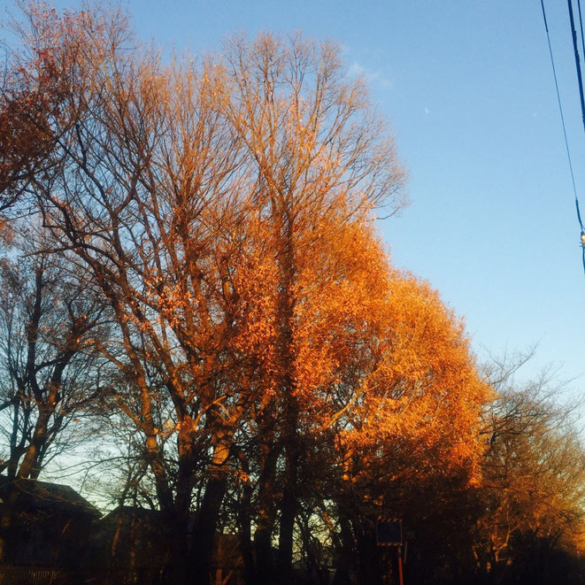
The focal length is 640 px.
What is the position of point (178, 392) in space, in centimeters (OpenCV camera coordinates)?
(-273, 239, 1528)

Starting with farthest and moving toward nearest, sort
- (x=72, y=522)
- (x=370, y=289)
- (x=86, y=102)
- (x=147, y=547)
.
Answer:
(x=72, y=522)
(x=370, y=289)
(x=147, y=547)
(x=86, y=102)

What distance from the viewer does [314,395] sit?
59.1 ft

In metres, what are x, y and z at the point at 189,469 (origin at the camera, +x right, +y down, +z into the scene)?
(-2.33, 4.01, 14.50)

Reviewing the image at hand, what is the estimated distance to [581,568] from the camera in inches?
1844

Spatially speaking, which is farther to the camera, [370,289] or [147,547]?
[370,289]

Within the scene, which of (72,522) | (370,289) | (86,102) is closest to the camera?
(86,102)

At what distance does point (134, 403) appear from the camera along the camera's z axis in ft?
52.3

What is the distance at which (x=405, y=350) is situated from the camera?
20.4 m

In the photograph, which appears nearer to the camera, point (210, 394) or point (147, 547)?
point (210, 394)

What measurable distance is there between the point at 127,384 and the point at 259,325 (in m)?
4.30

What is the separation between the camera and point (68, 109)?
1343cm

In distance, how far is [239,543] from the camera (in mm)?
19625

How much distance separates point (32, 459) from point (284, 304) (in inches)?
419

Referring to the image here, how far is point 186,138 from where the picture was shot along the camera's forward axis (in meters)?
17.0

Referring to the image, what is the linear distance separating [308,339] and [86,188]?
6803mm

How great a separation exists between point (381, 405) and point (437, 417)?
4295 mm

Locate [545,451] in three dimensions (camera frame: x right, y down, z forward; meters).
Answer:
(14.50, 9.13, 36.66)

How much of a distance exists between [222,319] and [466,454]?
1187 cm

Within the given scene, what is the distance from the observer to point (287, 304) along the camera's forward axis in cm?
1722

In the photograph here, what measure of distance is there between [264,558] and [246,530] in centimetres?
93

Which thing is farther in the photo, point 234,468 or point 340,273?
point 340,273

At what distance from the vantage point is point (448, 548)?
1036 inches
